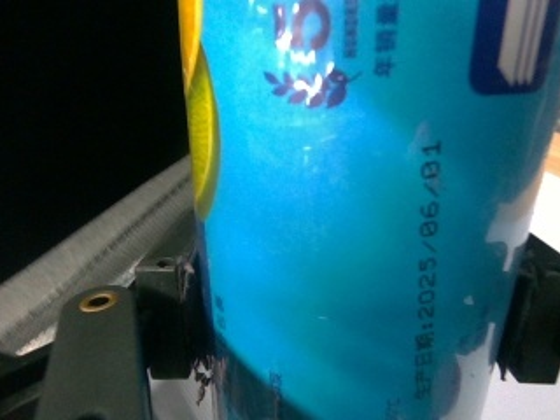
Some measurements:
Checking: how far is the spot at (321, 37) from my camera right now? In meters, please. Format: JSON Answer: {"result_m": 0.040}
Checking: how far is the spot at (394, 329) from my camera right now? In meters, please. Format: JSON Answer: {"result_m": 0.052}
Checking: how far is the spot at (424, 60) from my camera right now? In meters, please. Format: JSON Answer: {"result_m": 0.040}
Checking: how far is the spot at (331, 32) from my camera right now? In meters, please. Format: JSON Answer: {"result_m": 0.040}
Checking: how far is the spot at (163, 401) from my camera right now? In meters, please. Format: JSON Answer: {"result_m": 0.343}
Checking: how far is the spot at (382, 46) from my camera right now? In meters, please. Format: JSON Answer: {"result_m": 0.039}
